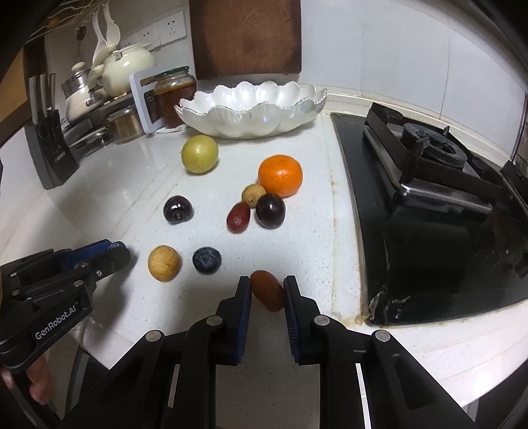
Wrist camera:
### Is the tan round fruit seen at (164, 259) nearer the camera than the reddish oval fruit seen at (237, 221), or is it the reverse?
the tan round fruit

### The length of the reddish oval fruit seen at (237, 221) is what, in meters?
0.029 meters

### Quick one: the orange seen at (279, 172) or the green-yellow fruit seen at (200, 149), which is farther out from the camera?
the green-yellow fruit

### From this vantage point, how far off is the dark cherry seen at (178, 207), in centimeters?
17.7 centimeters

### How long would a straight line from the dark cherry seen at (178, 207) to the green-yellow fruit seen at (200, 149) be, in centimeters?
8.4 centimeters

